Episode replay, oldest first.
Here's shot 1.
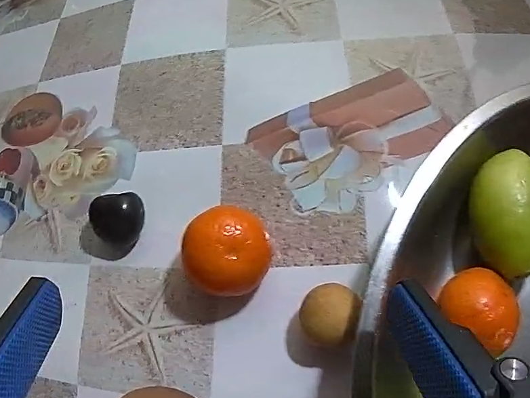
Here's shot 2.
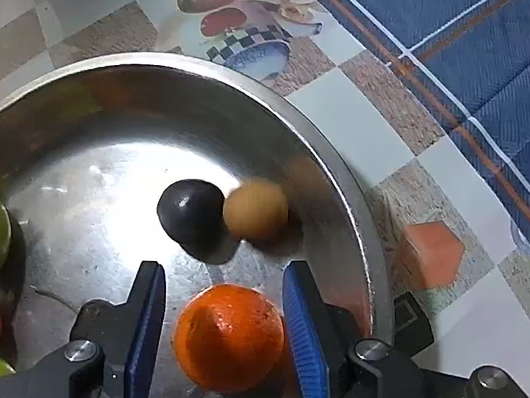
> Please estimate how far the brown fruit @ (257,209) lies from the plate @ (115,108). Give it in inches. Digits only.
3.6
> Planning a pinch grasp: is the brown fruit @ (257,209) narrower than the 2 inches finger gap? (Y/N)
Y
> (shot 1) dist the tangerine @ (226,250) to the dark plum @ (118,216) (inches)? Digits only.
2.3
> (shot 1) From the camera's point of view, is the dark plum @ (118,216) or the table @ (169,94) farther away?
table
